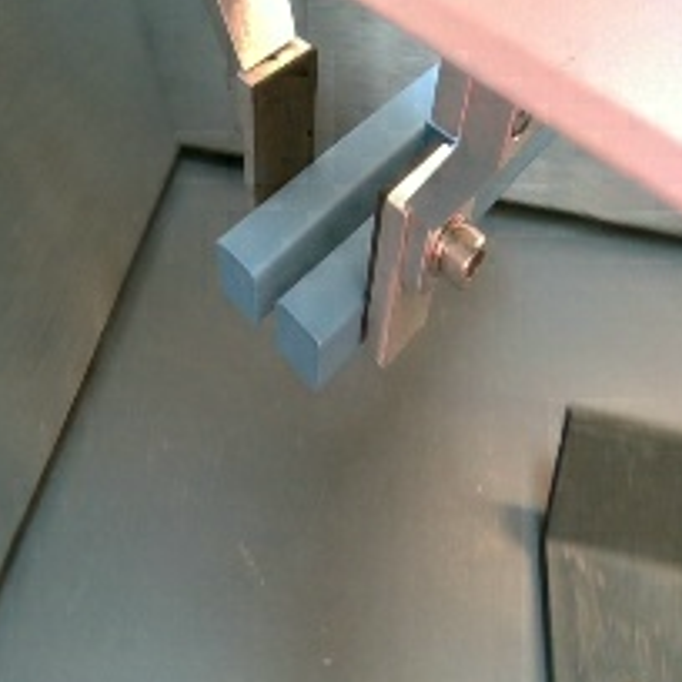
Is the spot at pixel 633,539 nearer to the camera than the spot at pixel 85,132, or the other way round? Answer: The spot at pixel 633,539
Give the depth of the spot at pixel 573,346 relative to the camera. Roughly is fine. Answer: 27 centimeters
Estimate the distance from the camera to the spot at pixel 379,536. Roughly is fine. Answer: 21 centimeters
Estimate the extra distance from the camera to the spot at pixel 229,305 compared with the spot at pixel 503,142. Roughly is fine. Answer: 17 centimeters
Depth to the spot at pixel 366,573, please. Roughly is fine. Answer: 21 centimeters
